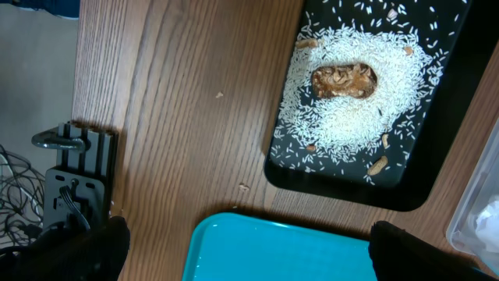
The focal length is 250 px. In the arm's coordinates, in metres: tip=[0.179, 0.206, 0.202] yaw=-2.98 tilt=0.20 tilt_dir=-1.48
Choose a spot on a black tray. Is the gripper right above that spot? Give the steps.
Black tray: pixel (399, 193)
Going straight down, the gripper lands at: (247, 124)
Gap right in the image ≈ 0.186 m
Gap up in the image ≈ -0.083 m
Image right, in the arm's axes = (cos(yaw), sin(yaw)) = (cos(-2.98), sin(-2.98)) = (-0.987, -0.161)
Image up, in the arm's axes = (-sin(yaw), cos(yaw)) = (0.161, -0.987)
Move = gap right × image right + gap up × image up = 0.186 × (-0.987, -0.161) + (-0.083) × (0.161, -0.987) = (-0.197, 0.052) m
Target = tip + move = (0.179, 0.206) + (-0.197, 0.052) = (-0.018, 0.258) m
Length of the move = √((-0.197)² + 0.052²) = 0.204 m
Lined up (within 0.02 m)? 0.204 ≥ 0.02, so no
